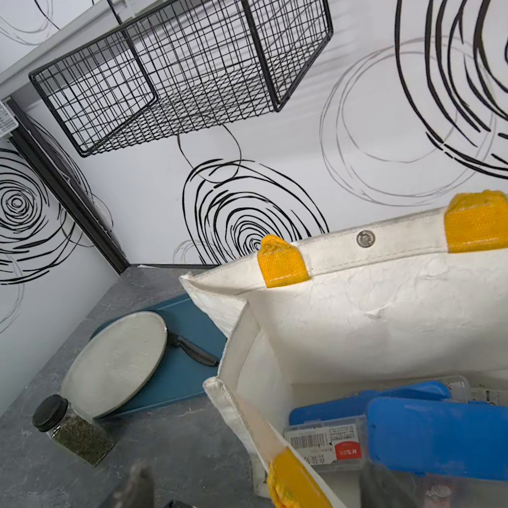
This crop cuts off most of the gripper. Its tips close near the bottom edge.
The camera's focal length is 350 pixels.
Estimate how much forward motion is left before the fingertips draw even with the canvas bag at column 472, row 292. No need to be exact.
16 cm
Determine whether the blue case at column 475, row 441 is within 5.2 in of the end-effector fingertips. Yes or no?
No
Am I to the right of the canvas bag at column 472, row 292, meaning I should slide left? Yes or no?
No
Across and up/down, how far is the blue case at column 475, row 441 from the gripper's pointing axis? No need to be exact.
16 cm to the right, 13 cm down
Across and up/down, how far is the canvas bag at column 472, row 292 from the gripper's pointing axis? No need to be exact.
15 cm to the right, 3 cm down
